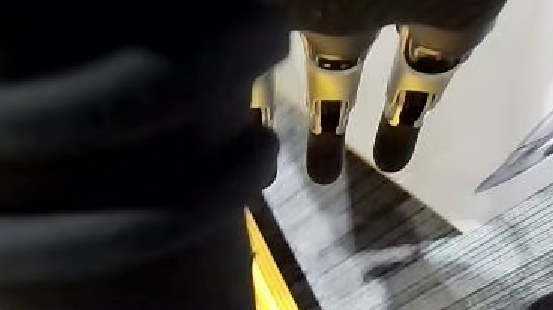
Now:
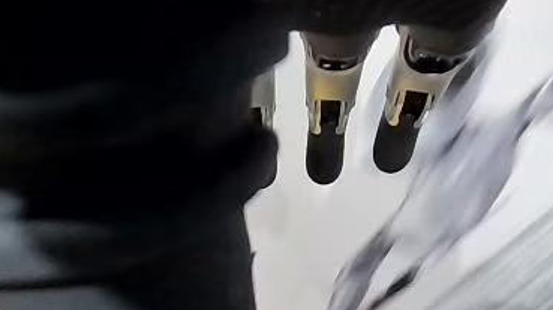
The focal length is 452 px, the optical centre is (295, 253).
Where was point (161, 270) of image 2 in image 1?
on the gripper
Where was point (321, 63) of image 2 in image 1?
on the gripper
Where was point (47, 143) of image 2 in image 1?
on the gripper
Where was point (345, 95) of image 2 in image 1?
on the gripper
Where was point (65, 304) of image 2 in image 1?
on the gripper
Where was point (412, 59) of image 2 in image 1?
on the gripper
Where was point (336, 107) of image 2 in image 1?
on the gripper
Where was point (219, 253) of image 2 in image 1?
on the gripper
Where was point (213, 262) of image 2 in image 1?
on the gripper
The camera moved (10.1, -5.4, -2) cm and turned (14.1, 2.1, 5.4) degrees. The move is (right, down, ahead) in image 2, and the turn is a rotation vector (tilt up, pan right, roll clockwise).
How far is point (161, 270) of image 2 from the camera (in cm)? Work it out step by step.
Match in image 1: it moves with the camera, so can't triangulate
Depth ≈ 5.6 cm
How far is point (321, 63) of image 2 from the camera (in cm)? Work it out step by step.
Match in image 1: it moves with the camera, so can't triangulate
Depth ≈ 11.3 cm
